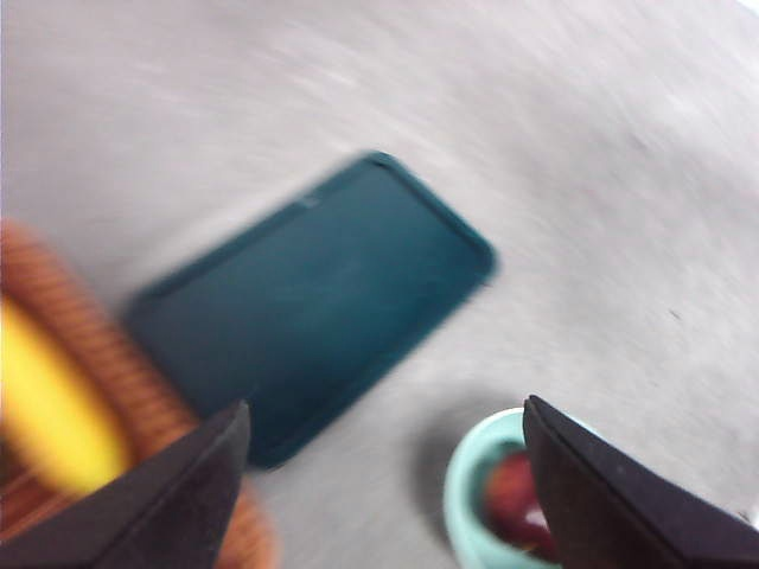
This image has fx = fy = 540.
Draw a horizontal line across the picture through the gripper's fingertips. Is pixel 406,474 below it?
Yes
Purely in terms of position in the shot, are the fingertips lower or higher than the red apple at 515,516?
Higher
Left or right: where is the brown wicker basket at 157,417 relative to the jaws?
Left
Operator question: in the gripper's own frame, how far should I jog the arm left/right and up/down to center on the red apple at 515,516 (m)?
Right by 0.076 m and down by 0.175 m
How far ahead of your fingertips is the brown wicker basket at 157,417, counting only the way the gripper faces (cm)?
15.1 cm
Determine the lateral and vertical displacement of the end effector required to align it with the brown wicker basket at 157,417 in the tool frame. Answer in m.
Left by 0.130 m and down by 0.104 m
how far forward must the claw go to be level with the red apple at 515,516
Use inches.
6.0 in
